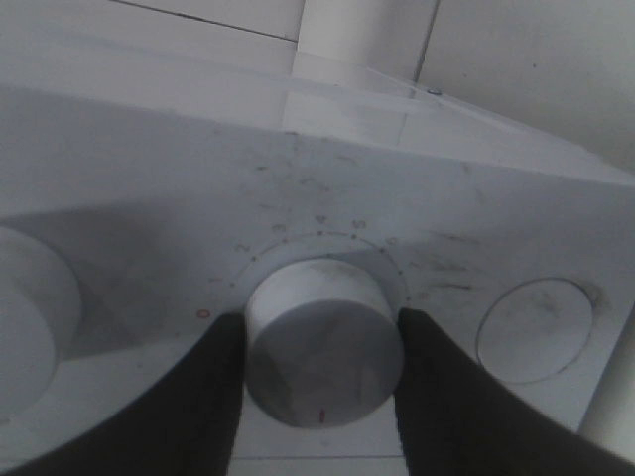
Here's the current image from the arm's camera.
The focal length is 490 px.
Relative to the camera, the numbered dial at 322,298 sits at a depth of 10.3 cm.
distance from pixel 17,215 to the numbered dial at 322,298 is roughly 6.5 cm
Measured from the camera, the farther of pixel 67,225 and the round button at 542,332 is the round button at 542,332.
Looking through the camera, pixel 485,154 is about 13.0 cm away.
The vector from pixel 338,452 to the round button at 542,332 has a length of 6.7 cm.
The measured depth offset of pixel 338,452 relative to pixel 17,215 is 4.1 cm.
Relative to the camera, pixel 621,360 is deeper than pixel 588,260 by 3.2 cm.
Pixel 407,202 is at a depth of 11.8 cm.
